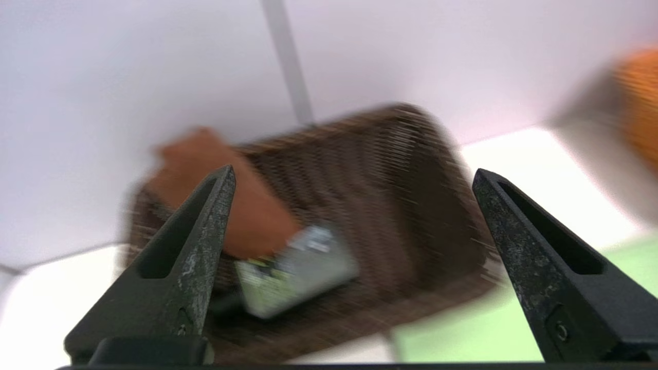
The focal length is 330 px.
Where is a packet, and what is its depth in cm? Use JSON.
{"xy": [298, 267], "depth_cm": 31.4}
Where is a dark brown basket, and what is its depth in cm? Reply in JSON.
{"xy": [401, 205], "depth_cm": 36.4}
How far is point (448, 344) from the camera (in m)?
0.294
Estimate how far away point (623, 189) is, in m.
0.362
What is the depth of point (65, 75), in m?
0.256
